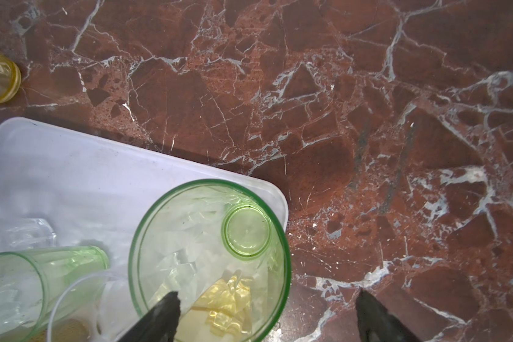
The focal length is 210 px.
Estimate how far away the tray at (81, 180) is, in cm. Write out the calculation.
Actual size ≈ 13.8 cm
Edge pixels: (114, 267), (145, 150)
Size in the image = sqrt((145 - 114)^2 + (267 - 150)^2) = 121 px
Distance = focal length * actual size / size in the image = 210 * 13.8 / 121 = 24.0 cm
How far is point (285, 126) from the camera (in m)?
0.253
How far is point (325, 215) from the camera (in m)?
0.241
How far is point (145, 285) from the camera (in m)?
0.108
